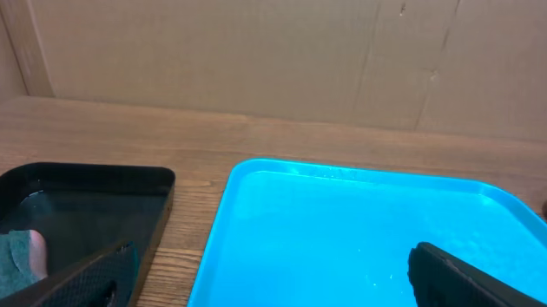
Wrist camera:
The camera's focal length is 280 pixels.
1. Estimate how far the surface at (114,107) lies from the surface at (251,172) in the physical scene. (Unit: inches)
14.7
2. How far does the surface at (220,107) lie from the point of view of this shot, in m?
0.614
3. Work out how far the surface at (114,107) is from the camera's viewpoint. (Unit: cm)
59.9
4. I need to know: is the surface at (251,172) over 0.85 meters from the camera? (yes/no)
No.
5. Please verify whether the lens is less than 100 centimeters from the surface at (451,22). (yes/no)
Yes.
